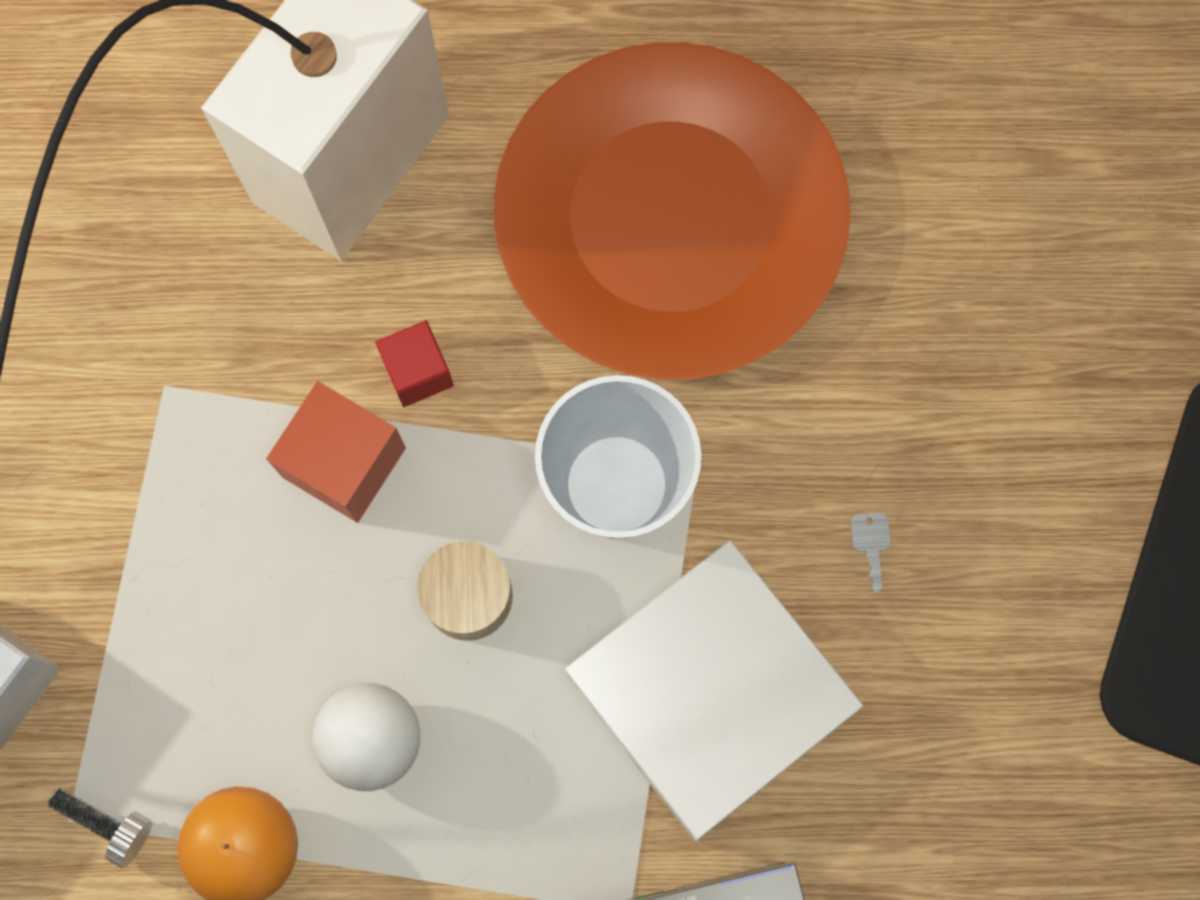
Do you know how wide the plate is?

~204 mm.

how wide would u say the cylinder is

~49 mm.

Can you tell whether the block @ (414,363) is broader than 50 mm? True or false?

False.

If I'm looking through this camera, how far away is the block @ (414,363)?

~970 mm.

how far is it the cylinder @ (465,590) to the plate @ (671,210)

~256 mm.

